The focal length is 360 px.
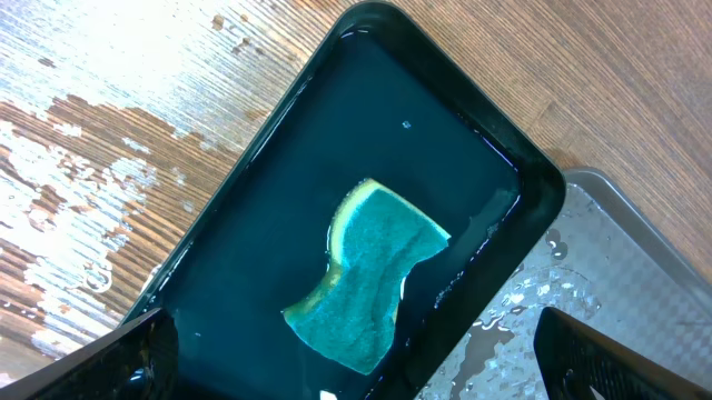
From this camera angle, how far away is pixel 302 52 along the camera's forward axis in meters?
0.217

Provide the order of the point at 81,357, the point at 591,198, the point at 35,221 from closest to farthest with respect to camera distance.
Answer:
the point at 81,357 → the point at 35,221 → the point at 591,198

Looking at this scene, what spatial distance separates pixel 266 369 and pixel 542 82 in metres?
0.287

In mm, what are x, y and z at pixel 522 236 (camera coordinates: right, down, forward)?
(115, 24, 249)

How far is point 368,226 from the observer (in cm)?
21.9

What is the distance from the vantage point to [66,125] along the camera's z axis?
19.7 centimetres

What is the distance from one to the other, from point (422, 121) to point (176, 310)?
0.202 metres

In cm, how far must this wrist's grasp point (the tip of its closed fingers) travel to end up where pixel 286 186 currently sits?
14.8

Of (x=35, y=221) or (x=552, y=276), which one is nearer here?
(x=35, y=221)

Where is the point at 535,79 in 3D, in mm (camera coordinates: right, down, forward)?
(129, -88, 258)

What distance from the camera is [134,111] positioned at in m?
0.203

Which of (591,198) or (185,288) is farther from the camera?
(591,198)

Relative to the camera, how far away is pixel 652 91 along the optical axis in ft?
0.936

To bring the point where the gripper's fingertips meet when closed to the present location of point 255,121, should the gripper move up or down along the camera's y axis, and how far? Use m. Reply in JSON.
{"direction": "up", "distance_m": 0.082}

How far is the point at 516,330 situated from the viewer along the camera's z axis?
0.305m

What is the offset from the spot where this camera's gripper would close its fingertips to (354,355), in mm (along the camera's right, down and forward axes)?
(0, 68, 141)

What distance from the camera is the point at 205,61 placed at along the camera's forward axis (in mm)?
206

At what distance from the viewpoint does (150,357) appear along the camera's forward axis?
8.4cm

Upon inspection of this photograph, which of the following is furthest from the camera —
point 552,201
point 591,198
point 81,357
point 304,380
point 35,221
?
point 591,198

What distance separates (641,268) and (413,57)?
0.947 ft

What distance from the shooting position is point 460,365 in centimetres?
29.9

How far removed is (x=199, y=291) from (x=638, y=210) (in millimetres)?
339

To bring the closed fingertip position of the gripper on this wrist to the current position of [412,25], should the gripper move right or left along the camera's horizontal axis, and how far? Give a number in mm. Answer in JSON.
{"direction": "right", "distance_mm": 30}

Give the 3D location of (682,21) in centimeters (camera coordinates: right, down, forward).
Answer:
(25.2, -13.9, 27.7)

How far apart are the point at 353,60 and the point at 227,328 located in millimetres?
193

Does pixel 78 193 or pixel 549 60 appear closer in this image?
pixel 78 193

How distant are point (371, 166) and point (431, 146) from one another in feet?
0.143
